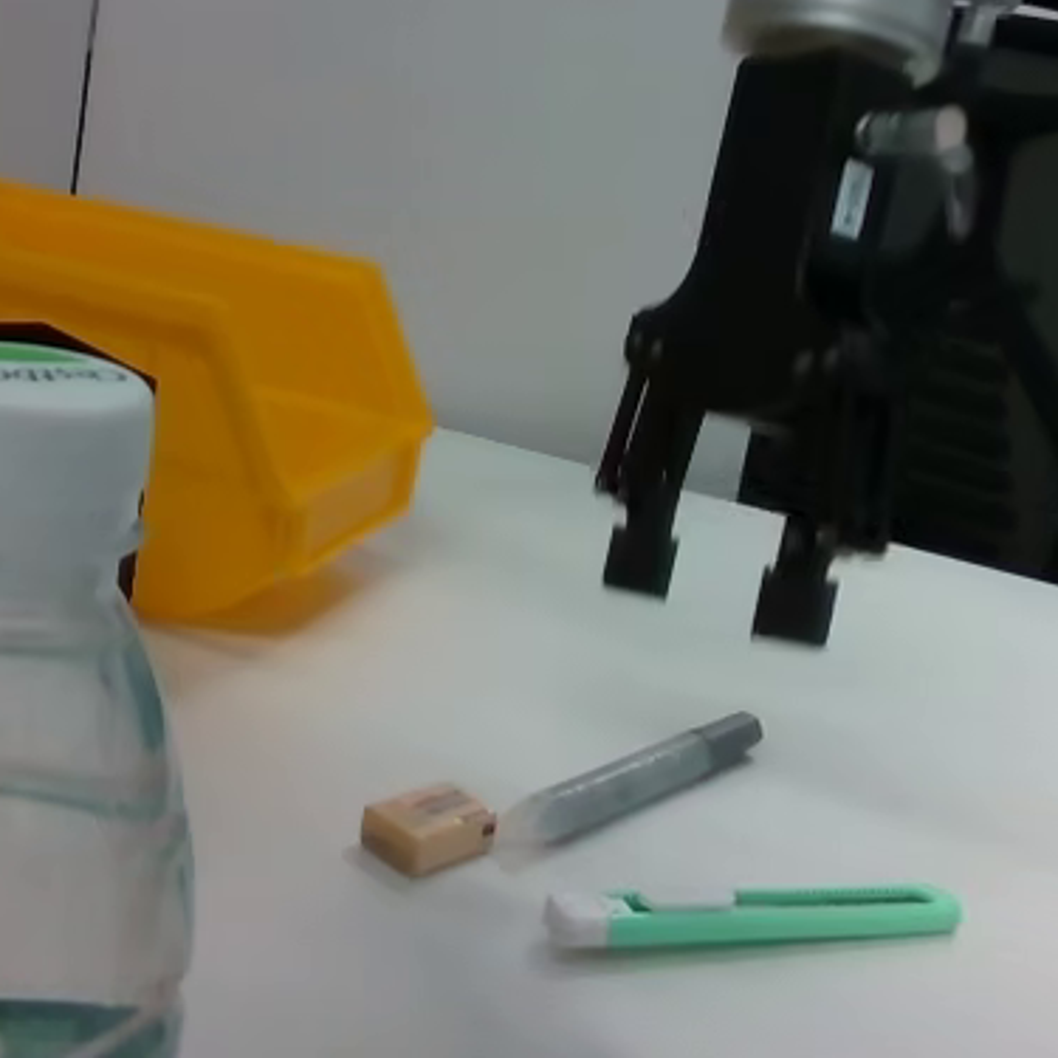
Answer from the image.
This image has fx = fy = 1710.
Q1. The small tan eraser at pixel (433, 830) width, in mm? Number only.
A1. 23

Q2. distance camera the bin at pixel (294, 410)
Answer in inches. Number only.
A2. 27.3

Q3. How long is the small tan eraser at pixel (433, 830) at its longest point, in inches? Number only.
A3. 1.4

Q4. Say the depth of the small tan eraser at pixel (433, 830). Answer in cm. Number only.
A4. 45.9

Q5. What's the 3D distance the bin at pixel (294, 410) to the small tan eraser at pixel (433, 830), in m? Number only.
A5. 0.265

